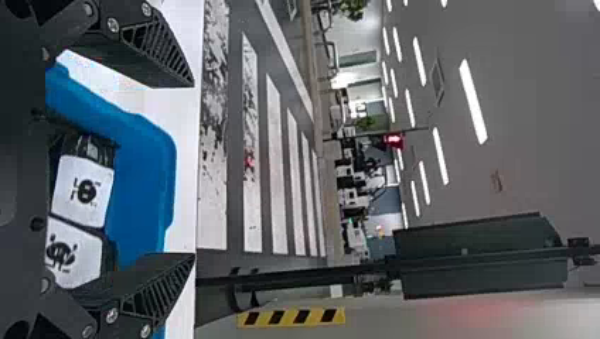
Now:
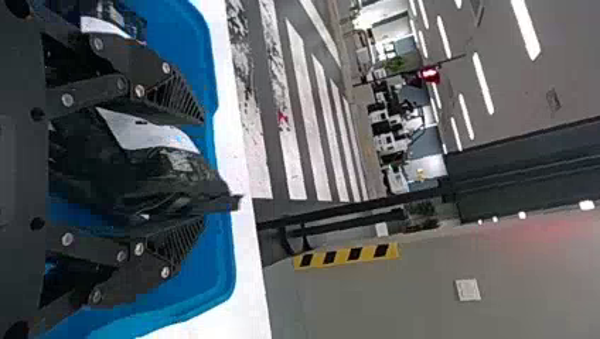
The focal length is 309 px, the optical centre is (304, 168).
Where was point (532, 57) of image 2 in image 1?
[481, 141]
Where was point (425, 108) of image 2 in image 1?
[388, 167]
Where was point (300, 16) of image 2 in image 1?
[281, 72]
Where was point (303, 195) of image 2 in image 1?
[258, 247]
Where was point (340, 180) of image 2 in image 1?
[298, 233]
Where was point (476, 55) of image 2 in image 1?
[435, 130]
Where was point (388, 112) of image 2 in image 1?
[353, 168]
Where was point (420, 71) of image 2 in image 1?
[386, 136]
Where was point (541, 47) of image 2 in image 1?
[488, 134]
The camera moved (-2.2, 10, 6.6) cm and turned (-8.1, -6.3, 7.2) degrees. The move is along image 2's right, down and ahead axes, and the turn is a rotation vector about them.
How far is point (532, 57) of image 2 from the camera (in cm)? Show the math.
In image 1: (481, 141)
Lens distortion: small
Without the rotation = (481, 141) rotated by (8.1, 6.3, -7.2) degrees = (527, 66)
Shift in y = 66 - 57 = 9 px, too small to triangulate
Depth by eye ≈ 370.1 cm
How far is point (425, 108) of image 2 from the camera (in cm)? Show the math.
In image 1: (388, 167)
Lens distortion: small
Without the rotation = (388, 167) rotated by (8.1, 6.3, -7.2) degrees = (423, 109)
Shift in x = 423 - 425 = -2 px, too small to triangulate
Depth by eye ≈ 973.5 cm
